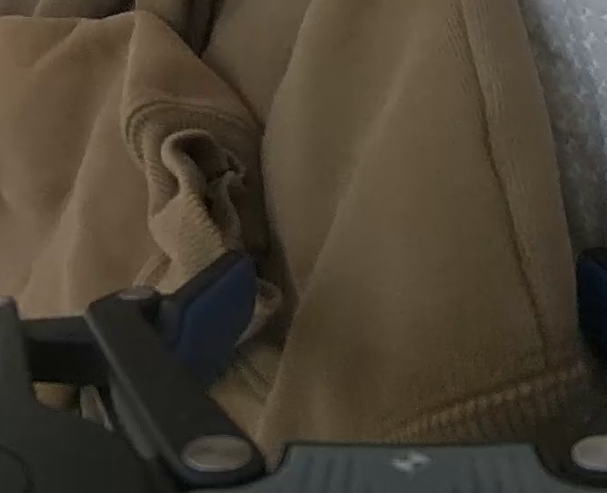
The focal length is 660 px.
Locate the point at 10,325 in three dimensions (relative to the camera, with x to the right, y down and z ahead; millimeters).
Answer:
(-42, 13, 87)

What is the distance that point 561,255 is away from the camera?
121 mm

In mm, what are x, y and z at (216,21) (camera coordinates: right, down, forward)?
(-32, -77, 219)

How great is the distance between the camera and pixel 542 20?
0.15 metres

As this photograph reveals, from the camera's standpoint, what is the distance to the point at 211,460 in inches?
2.57

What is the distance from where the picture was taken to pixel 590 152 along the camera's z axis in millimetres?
140

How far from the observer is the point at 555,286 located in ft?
0.40

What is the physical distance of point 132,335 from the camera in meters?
0.09

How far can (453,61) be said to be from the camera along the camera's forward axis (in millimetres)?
135

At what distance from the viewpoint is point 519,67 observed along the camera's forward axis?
13.2 cm

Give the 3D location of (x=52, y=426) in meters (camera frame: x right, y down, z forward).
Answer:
(-0.028, 0.020, 0.067)

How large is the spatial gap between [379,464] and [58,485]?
32mm

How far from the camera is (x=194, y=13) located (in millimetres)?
220
